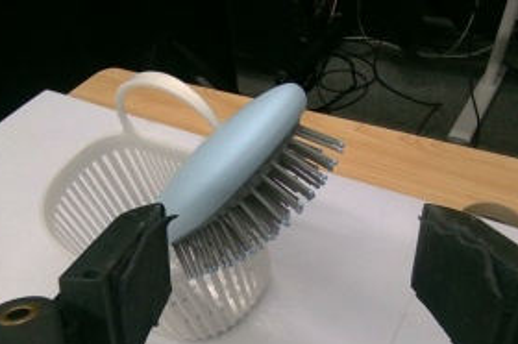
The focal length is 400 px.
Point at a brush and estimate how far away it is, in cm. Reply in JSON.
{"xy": [248, 174], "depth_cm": 12.6}
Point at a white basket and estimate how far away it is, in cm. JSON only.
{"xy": [111, 180], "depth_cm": 28.8}
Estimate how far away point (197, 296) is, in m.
0.223
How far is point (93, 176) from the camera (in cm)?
28.0
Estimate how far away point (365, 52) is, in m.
1.761
